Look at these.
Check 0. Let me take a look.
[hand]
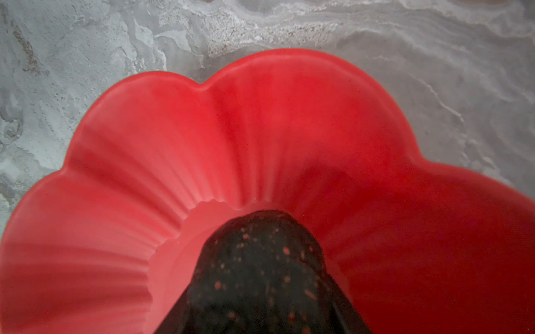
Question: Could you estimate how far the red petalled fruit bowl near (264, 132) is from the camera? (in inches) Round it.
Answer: The camera is 4in from the red petalled fruit bowl near (264, 132).

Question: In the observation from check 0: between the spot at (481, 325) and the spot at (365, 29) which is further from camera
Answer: The spot at (365, 29) is farther.

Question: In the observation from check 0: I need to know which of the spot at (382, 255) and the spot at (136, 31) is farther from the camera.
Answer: The more distant is the spot at (136, 31).

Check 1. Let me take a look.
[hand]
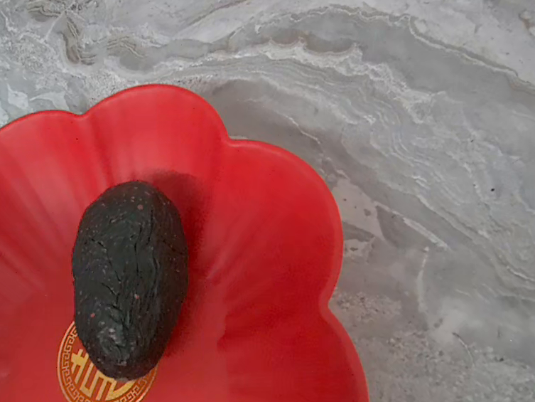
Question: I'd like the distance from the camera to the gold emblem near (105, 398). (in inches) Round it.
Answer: Roughly 9in from the viewpoint.

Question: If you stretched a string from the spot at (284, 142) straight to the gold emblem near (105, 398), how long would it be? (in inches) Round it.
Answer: It comes to 7in.

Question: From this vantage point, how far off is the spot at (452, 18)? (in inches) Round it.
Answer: Roughly 12in.

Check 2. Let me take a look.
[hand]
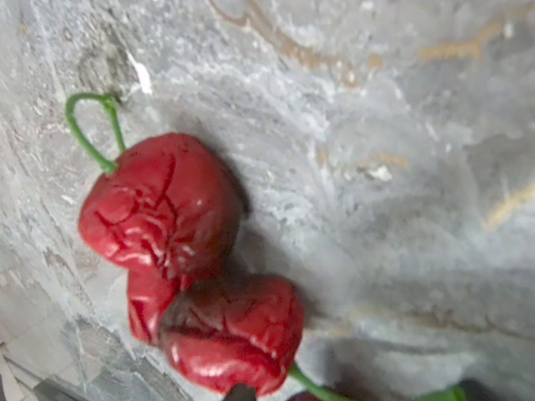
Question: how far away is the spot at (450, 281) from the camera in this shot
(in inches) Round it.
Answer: It's roughly 3in from the lens.

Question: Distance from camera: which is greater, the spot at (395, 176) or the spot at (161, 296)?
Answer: The spot at (161, 296) is farther.

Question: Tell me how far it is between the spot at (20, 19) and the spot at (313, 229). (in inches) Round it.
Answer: About 5in apart.

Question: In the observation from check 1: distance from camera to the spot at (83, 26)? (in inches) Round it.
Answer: The spot at (83, 26) sits about 14in away.

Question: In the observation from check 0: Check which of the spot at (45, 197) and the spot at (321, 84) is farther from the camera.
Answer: The spot at (45, 197) is further.

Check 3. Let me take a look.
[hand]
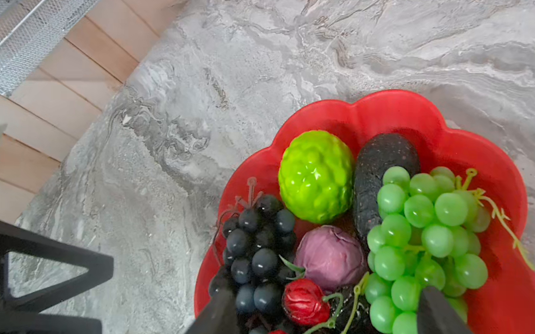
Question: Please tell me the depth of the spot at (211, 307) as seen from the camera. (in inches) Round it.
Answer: Close to 4in.

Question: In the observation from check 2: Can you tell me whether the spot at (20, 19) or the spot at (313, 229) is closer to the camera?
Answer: It looks like the spot at (313, 229) is nearer.

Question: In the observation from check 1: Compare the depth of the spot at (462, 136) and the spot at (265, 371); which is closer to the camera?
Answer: Pretty sure it's the spot at (265, 371).

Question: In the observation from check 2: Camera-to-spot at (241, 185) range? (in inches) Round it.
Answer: Around 5in.

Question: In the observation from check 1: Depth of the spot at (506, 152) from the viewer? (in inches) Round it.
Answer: 10in.

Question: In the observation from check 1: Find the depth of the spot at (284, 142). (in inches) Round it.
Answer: 11in, roughly.

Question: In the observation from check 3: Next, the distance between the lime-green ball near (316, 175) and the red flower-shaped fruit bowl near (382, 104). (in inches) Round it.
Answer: Roughly 3in in a straight line.

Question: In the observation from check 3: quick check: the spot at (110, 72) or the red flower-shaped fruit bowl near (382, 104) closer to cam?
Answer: The red flower-shaped fruit bowl near (382, 104).

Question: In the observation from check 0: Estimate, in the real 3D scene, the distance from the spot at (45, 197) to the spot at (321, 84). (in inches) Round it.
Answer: roughly 6in

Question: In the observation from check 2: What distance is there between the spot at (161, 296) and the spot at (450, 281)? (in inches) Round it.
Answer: Around 3in.

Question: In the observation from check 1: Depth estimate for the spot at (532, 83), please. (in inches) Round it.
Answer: I'd estimate 11in.

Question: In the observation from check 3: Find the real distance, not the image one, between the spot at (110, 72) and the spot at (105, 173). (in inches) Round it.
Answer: I'd say 11in.

